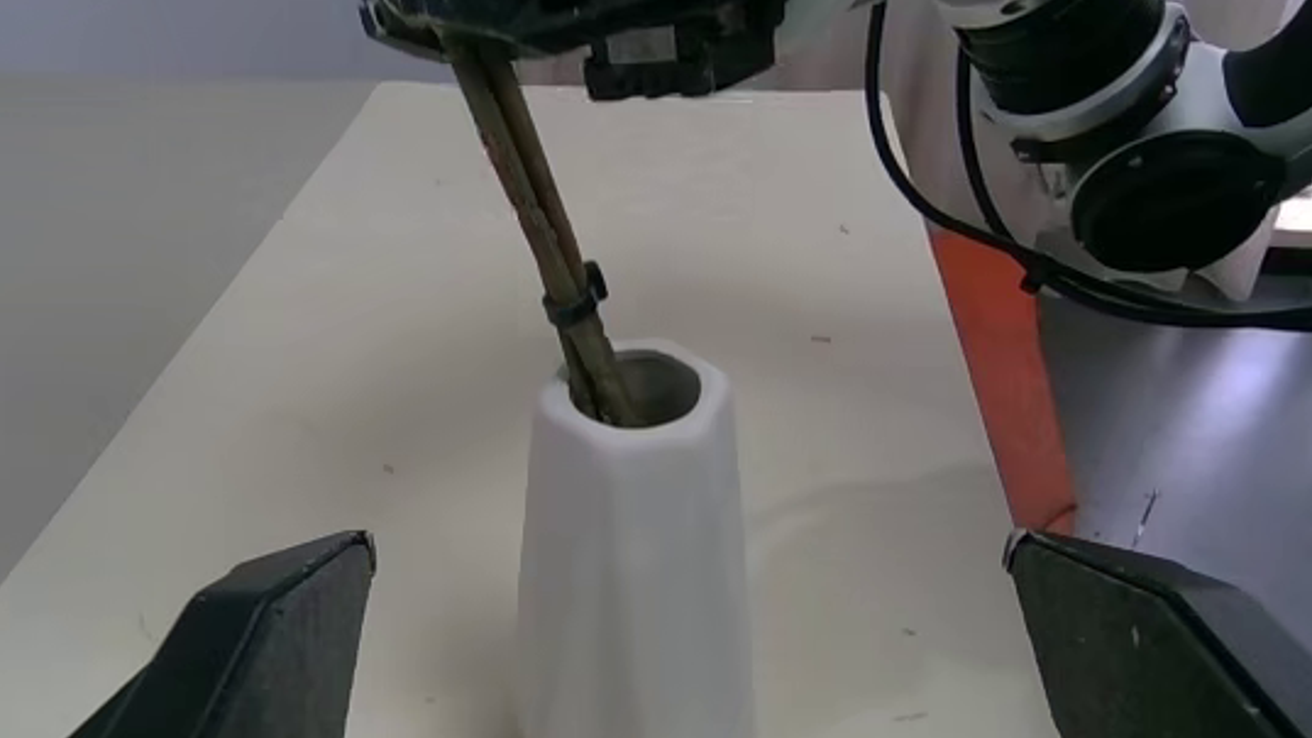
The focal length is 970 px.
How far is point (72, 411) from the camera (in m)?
0.436
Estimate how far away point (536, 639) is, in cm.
23.4
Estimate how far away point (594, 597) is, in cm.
21.7
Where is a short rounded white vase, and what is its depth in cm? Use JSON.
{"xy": [636, 663], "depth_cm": 22.9}
